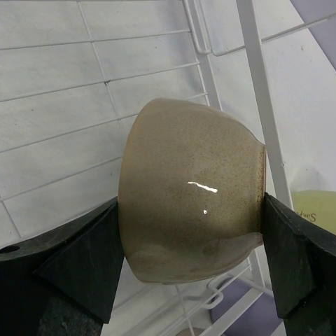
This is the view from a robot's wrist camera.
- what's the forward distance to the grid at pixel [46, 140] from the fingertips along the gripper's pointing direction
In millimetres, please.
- 64 mm
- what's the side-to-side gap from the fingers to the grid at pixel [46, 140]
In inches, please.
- left by 4.5 in
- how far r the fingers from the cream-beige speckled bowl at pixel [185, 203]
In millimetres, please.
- 28 mm
